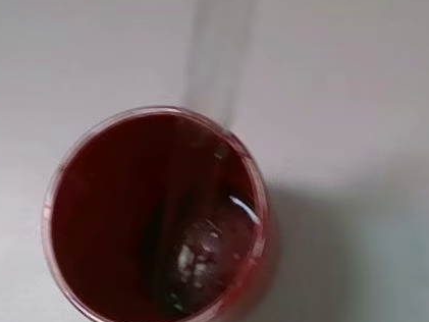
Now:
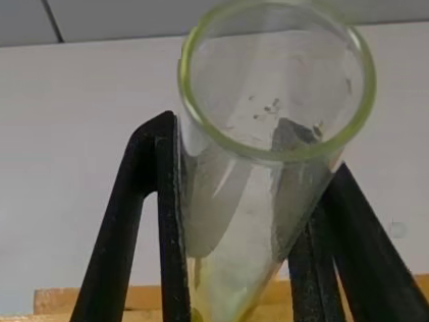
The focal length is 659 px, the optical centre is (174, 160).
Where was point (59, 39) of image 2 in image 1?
out of view
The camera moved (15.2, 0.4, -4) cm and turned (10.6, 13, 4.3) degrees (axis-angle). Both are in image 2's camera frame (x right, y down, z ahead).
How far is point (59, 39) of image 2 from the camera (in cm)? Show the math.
Same point in image 1: out of view, so can't triangulate
Depth by eye ≈ 40.7 cm
